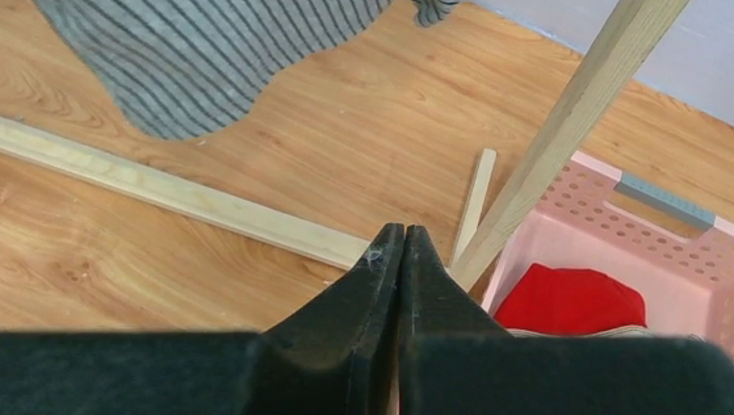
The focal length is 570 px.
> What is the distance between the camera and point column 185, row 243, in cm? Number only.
45.5
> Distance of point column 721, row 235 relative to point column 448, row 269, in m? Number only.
0.216
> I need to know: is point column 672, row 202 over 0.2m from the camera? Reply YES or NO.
YES.
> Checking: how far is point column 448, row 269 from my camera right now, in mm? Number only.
415
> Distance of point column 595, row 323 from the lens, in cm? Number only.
40.4
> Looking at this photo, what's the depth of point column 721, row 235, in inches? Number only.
16.2
